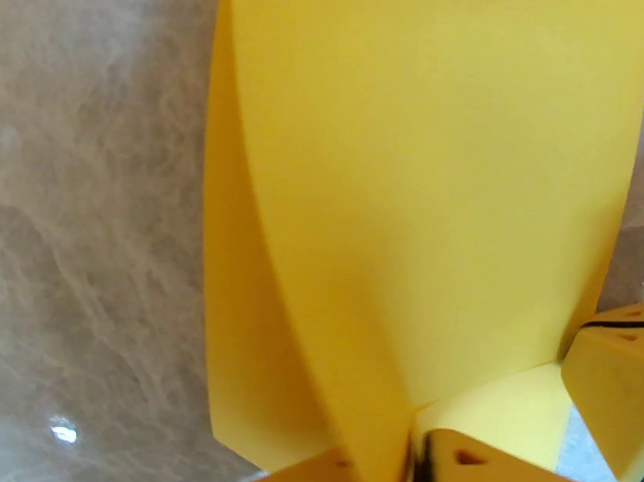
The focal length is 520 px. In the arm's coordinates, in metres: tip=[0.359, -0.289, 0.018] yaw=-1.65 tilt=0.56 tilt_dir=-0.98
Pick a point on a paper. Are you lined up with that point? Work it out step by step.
Paper: pixel (408, 118)
Spot straight below the gripper: (359, 411)
Offset right in the picture ≈ 0.010 m
Offset up in the picture ≈ 0.057 m
Picture right, in the arm's axes = (cos(yaw), sin(yaw)) = (cos(-1.65), sin(-1.65)) = (-0.079, -0.997)
Picture up, in the arm's axes = (-sin(yaw), cos(yaw)) = (0.997, -0.079)
Move = offset right * picture right + offset up * picture up = 0.010 * (-0.079, -0.997) + 0.057 * (0.997, -0.079) = (0.056, -0.014) m
Target = tip + move = (0.359, -0.289) + (0.056, -0.014) = (0.415, -0.303) m
Length of the move = sqrt(0.056^2 + (-0.014)^2) = 0.058 m
Lined up (within 0.02 m)? 0.058 >= 0.02, so no
